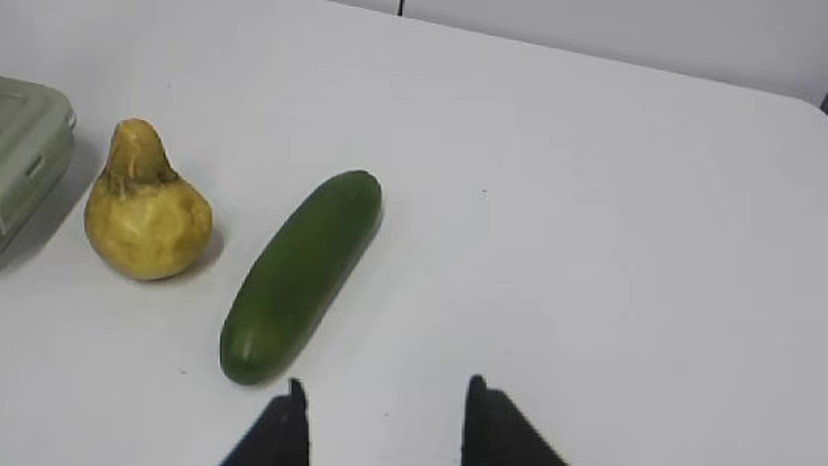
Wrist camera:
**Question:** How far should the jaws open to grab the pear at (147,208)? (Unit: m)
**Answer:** Roughly 0.062 meters.

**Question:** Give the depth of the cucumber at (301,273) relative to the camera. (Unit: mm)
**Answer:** Around 430 millimeters.

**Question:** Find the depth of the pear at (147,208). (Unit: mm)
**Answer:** Around 424 millimeters.

